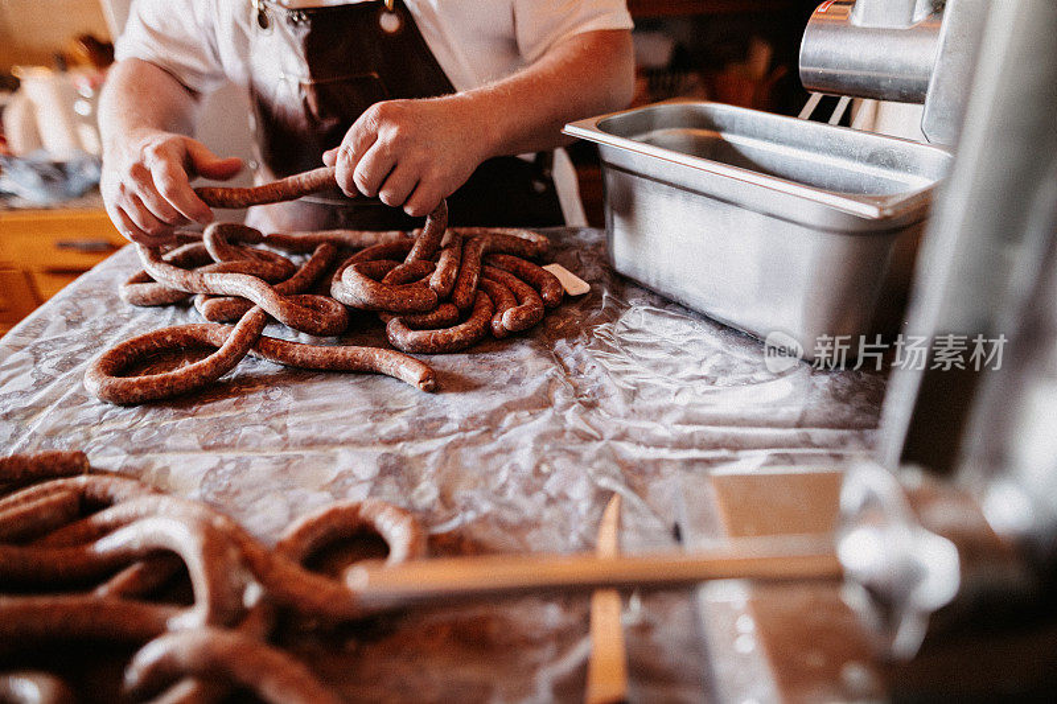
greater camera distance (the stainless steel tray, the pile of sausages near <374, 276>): pile of sausages
